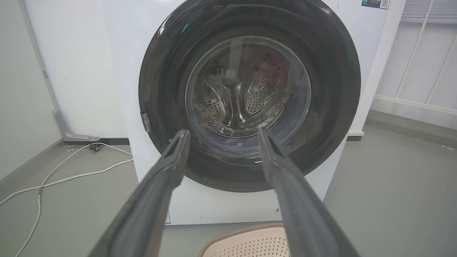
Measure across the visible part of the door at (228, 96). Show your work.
True span ≈ 48.6 cm
Edge pixels: (139, 96), (359, 96)
Span in the image = 359 − 139 = 220 px
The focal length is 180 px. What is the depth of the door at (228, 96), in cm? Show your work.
Distance = focal length × true span ÷ span in the image = 180 × 48.6 ÷ 220 = 39.8 cm
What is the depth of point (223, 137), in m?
0.53
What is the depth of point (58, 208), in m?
0.69
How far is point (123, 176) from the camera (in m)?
0.88
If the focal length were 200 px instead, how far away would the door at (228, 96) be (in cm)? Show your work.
Distance = focal length × true span ÷ span in the image = 200 × 48.6 ÷ 220 = 44.2 cm
